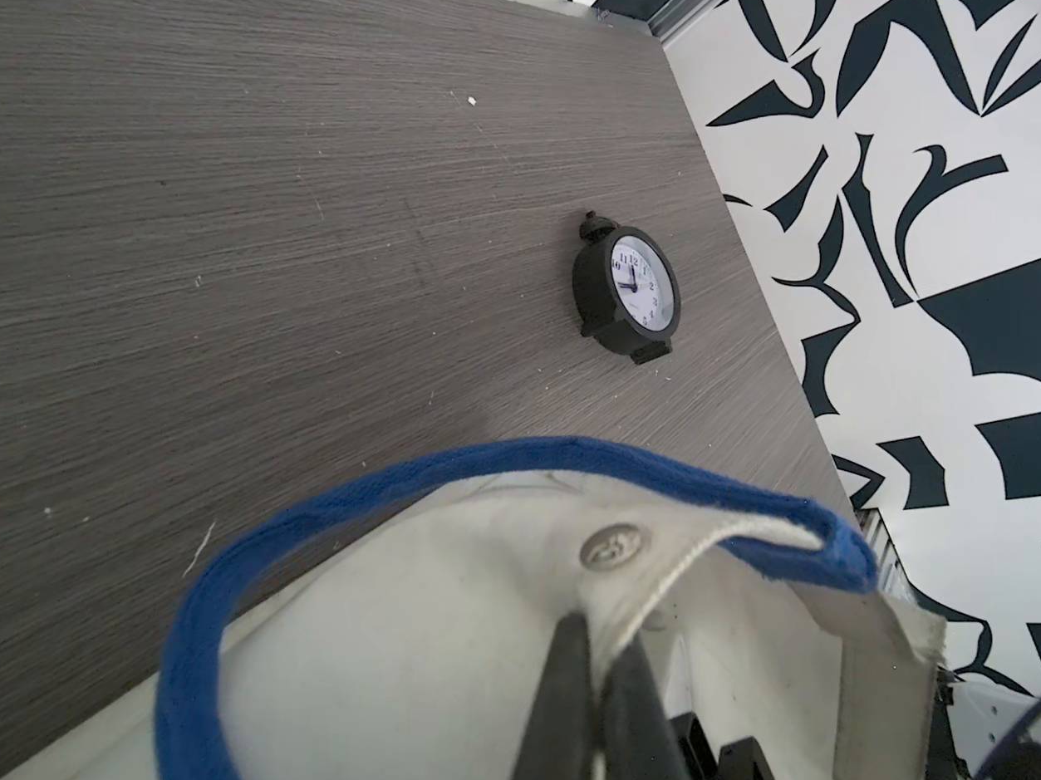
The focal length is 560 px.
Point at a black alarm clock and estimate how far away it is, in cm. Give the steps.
Location: (624, 282)
Edge pixels: (617, 352), (636, 228)
Size in pixels = √((636 − 617)² + (352 − 228)²) = 125 px
Real size ≈ 10.8 cm
Depth = focal length × real size / size in pixels = 560 × 10.8 / 125 = 48.4 cm
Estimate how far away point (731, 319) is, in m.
0.679
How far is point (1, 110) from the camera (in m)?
0.253
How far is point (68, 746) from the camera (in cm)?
20.8
